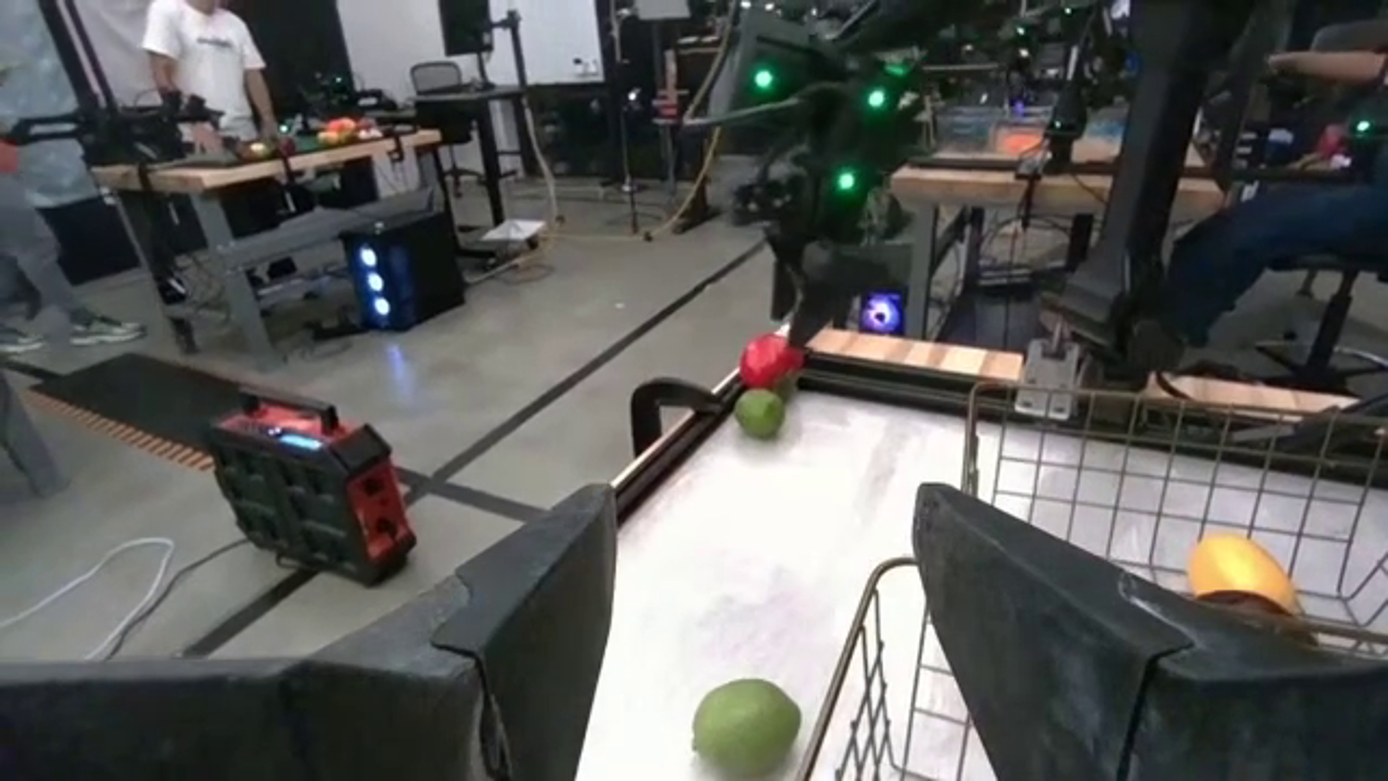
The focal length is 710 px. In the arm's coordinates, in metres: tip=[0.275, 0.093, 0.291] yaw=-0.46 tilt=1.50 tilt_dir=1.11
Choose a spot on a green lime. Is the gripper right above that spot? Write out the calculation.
Green lime: pixel (749, 712)
Where the gripper would land: below the picture
Offset right in the picture: about 0.007 m
Offset up in the picture: about 0.186 m
Picture right, in the arm's axes = (cos(yaw), sin(yaw)) = (cos(-0.46), sin(-0.46)) = (0.896, -0.444)
Picture up, in the arm's axes = (-sin(yaw), cos(yaw)) = (0.444, 0.896)
Move = offset right * picture right + offset up * picture up = 0.007 * (0.896, -0.444) + 0.186 * (0.444, 0.896) = (0.089, 0.164) m
Target = tip + move = (0.275, 0.093) + (0.089, 0.164) = (0.364, 0.257) m
Distance to move = sqrt(0.089^2 + 0.164^2) = 0.187 m
Lined up (within 0.02 m)? 0.187 >= 0.02, so no
